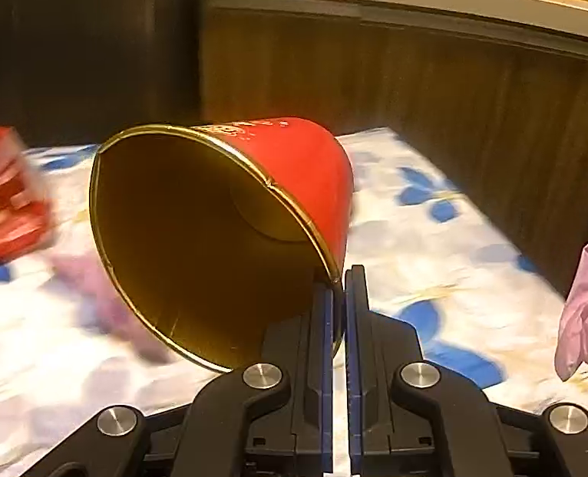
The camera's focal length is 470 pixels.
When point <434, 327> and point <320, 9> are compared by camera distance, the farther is point <320, 9>.
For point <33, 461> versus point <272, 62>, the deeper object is point <272, 62>.
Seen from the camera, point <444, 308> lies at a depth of 30 centimetres.
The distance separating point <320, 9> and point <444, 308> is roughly 67 centimetres.
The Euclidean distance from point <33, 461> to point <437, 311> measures 26 centimetres.
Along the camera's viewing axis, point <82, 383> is 24 centimetres out.
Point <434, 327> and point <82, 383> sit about 21 centimetres from each other.
